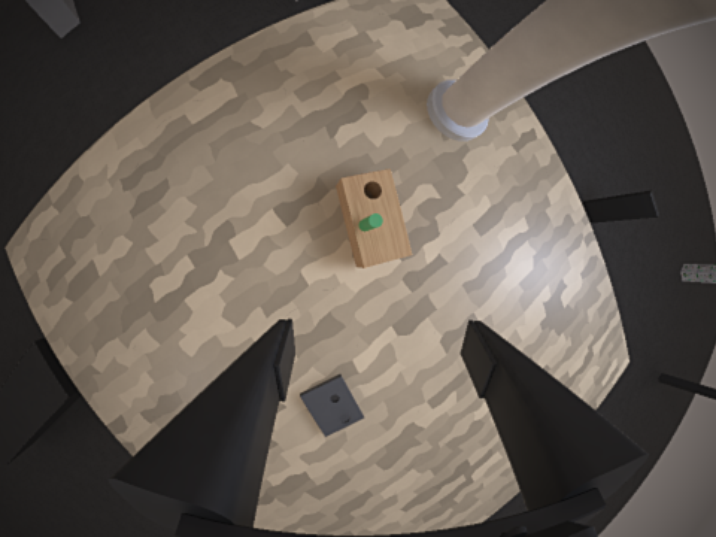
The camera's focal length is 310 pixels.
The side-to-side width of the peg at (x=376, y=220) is 1.3 centimetres.
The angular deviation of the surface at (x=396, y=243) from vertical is 90°.
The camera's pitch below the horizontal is 78°.
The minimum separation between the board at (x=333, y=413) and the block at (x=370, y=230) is 13.1 centimetres.
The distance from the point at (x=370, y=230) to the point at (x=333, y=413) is 22.6 centimetres.
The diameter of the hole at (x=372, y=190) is 2.0 centimetres.
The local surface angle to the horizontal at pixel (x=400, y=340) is 0°.
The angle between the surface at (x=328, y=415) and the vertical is 90°.
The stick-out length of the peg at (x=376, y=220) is 4.5 centimetres.
